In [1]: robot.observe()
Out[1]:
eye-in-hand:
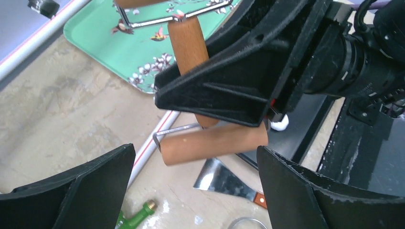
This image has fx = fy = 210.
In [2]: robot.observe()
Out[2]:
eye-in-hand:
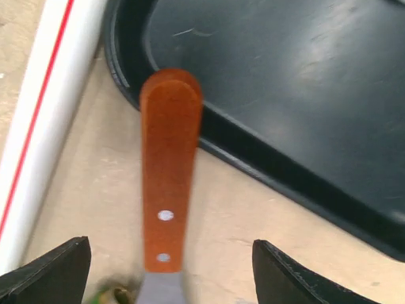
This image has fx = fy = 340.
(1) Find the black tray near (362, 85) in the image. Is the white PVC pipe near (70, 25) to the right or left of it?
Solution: Left
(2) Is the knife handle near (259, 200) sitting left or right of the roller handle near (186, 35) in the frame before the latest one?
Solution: Right
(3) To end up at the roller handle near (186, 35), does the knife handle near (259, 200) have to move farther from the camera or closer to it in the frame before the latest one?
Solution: Closer
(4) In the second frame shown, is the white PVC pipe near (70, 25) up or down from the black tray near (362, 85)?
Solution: Up
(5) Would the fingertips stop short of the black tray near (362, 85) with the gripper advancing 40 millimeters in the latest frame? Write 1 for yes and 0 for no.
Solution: 1
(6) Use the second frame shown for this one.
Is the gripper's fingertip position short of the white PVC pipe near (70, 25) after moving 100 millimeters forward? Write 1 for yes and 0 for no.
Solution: 0
